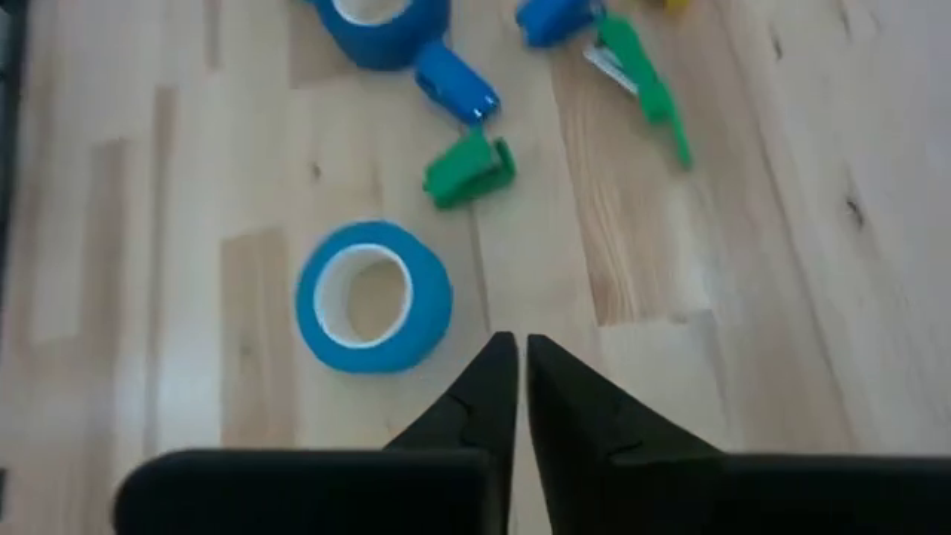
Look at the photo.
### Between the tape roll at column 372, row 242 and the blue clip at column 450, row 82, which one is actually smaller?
the blue clip

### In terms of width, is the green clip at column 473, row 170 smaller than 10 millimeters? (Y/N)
N

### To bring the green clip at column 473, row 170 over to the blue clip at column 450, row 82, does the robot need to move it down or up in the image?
up

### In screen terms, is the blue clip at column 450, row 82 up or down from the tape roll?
up

